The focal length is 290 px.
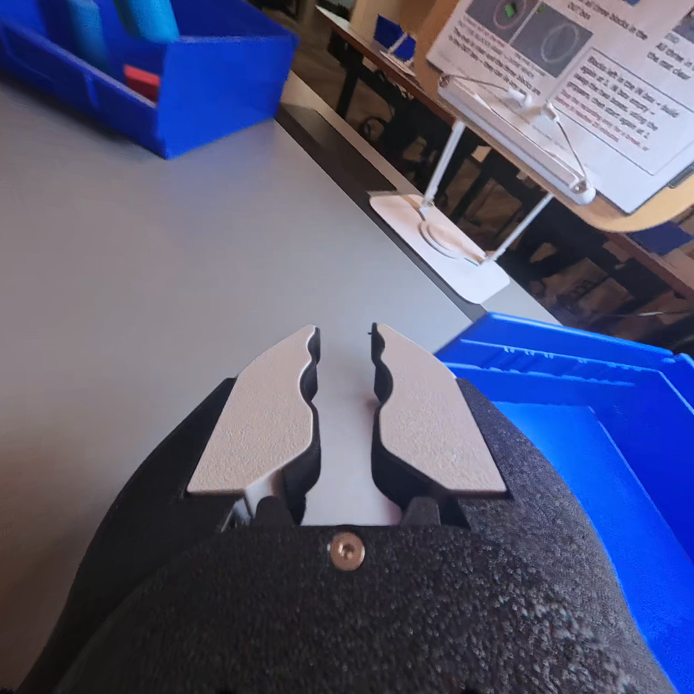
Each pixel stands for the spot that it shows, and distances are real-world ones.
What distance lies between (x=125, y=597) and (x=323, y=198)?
42.4 cm

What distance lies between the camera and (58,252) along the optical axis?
0.207m

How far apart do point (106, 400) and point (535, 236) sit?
6.753 feet

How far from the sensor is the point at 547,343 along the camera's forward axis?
0.228m

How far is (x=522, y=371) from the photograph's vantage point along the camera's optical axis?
0.254 m

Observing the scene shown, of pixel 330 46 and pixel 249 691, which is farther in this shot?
pixel 330 46

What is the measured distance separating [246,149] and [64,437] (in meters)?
0.391

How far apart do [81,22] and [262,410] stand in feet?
1.582

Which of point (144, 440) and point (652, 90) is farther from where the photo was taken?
point (652, 90)

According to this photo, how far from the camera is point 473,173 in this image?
10.311 ft

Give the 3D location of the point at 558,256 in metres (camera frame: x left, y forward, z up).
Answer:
(-1.223, 1.683, 0.523)

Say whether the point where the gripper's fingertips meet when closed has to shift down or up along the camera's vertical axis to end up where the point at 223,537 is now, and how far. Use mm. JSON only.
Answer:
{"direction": "down", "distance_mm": 42}

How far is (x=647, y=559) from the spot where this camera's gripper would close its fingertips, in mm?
346

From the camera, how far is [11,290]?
0.594 feet

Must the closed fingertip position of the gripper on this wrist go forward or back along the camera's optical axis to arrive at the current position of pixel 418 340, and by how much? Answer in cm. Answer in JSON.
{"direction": "forward", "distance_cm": 16.5}

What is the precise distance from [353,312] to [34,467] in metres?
0.238

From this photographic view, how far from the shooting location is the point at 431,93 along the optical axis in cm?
35.2

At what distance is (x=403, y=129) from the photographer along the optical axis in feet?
6.482

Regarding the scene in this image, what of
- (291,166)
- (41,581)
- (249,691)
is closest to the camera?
(249,691)

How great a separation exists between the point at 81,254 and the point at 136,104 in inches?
6.21

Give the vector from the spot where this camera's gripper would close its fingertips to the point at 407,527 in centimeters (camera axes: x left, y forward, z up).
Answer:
(-1.1, -9.1, -4.1)

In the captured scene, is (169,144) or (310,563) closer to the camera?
(310,563)

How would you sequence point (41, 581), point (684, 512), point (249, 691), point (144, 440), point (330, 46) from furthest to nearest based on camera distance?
1. point (330, 46)
2. point (684, 512)
3. point (144, 440)
4. point (41, 581)
5. point (249, 691)

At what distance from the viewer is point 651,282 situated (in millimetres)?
1194

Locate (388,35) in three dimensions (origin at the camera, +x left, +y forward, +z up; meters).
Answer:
(-0.256, 1.817, 1.945)

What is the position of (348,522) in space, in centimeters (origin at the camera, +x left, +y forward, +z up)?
(-0.1, 18.3, -11.0)

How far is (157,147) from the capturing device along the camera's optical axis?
0.982ft
